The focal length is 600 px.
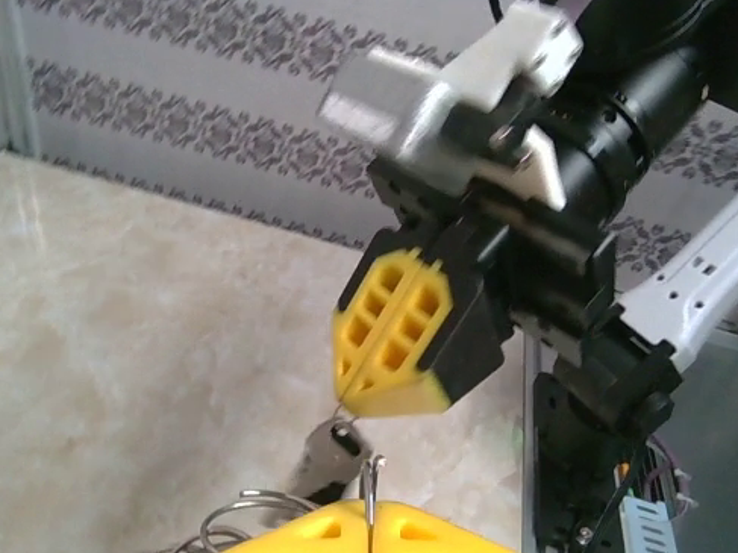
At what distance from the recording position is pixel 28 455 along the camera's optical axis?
1.434 feet

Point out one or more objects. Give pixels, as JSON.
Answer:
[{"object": "key", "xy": [329, 456]}, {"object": "thin grey hoop wire", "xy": [372, 485]}]

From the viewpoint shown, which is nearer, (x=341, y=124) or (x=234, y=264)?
(x=341, y=124)

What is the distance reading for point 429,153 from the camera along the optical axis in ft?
0.548

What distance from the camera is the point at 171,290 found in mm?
627

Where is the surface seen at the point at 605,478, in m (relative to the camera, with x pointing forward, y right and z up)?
(0.495, 0.201, -0.171)

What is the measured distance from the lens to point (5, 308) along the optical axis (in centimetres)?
56.0

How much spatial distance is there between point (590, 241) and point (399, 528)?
0.465ft

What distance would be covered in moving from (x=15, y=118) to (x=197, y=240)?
0.354 m

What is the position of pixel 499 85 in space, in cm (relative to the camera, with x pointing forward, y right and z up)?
(16.2, 3.5, 5.1)

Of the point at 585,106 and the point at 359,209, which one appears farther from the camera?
the point at 359,209

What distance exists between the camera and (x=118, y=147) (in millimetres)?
840

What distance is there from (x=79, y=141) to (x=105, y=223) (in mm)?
217

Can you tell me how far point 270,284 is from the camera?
2.188 ft

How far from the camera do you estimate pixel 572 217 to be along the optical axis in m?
0.204

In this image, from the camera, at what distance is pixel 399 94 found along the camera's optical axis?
169 mm

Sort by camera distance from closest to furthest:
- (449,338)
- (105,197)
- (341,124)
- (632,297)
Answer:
1. (341,124)
2. (449,338)
3. (632,297)
4. (105,197)

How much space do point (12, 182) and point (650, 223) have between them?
2.583 ft
